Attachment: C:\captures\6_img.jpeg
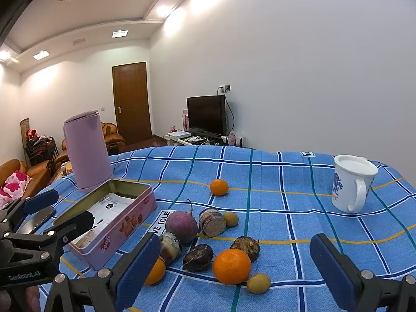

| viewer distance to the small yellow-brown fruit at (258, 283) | 183 mm |
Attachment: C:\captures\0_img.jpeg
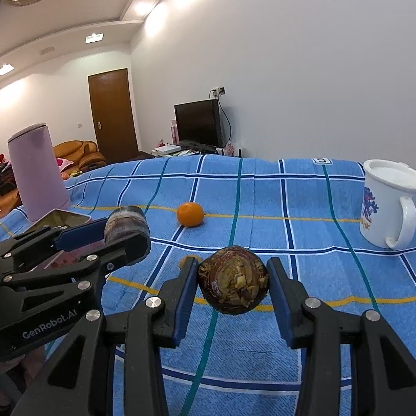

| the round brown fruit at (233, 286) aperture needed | 37 mm |
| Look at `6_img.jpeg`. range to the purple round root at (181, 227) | 247 mm |
